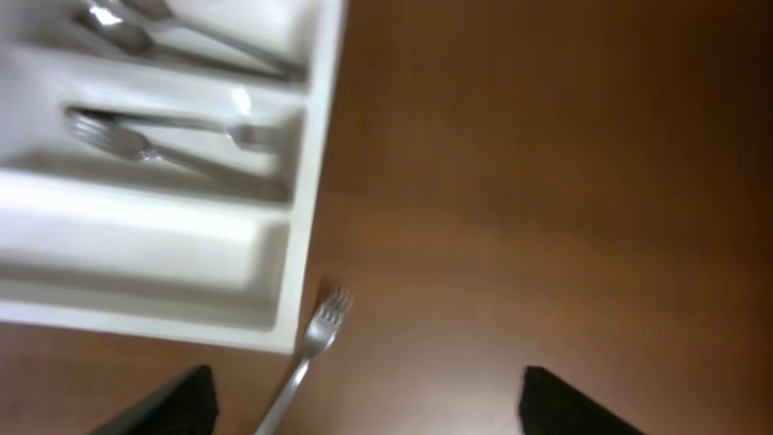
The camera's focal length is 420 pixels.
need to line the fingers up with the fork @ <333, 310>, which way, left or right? left
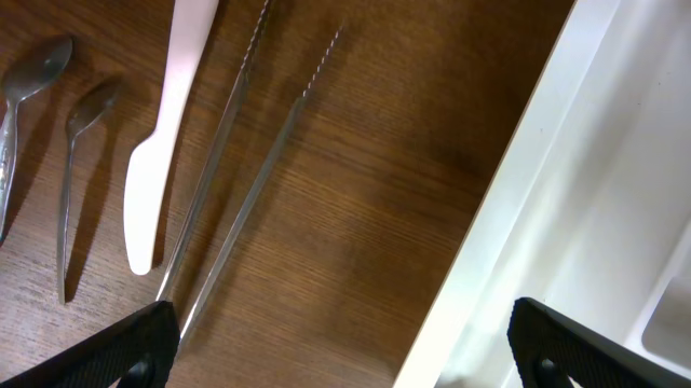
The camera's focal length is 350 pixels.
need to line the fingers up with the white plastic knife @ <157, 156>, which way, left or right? left
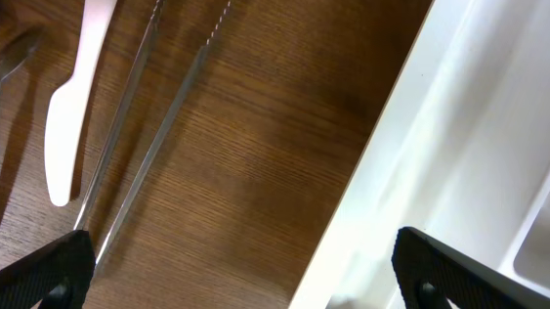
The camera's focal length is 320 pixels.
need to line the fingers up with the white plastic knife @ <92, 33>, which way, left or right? left
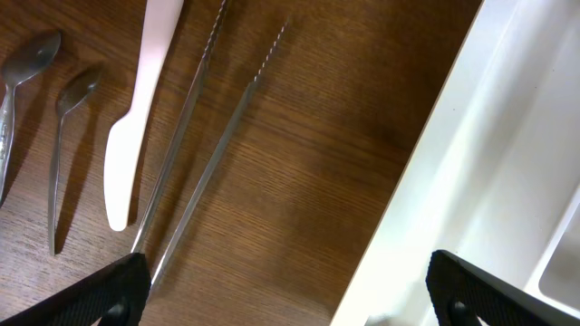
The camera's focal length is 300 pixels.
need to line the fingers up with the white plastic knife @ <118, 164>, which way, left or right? left
